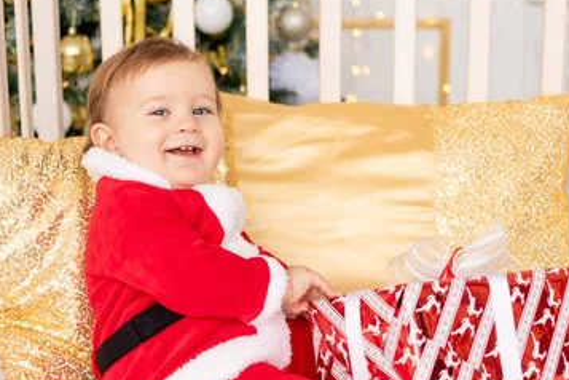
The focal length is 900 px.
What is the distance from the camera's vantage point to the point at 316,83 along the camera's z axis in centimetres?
210

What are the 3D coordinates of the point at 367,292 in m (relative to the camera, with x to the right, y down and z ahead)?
(0.09, 0.11, 0.96)

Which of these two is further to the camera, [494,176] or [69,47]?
[69,47]

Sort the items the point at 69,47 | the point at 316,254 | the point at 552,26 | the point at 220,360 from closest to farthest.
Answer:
the point at 220,360, the point at 316,254, the point at 552,26, the point at 69,47

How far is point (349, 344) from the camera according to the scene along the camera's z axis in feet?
3.12

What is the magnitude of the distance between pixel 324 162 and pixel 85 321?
0.36 meters

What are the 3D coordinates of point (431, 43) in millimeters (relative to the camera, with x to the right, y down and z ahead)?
(440, -438, 2723)

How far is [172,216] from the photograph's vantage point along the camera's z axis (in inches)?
38.5

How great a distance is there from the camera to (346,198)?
1.15 meters

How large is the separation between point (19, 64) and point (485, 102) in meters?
0.66

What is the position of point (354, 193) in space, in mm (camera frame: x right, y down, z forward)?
(89, 5, 1148)

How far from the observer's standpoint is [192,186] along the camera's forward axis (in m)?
1.05

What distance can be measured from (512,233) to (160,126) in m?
0.46

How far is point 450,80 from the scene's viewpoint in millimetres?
2721

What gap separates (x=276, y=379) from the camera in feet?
3.04

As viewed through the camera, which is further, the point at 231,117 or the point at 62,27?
the point at 62,27

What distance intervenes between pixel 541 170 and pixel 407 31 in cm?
31

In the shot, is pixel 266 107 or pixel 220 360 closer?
pixel 220 360

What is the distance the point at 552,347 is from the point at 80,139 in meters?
0.61

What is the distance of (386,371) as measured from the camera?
93 cm

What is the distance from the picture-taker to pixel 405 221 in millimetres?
1140

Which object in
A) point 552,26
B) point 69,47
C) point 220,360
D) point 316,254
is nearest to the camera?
point 220,360

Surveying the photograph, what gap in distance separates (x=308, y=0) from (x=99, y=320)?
4.99 ft
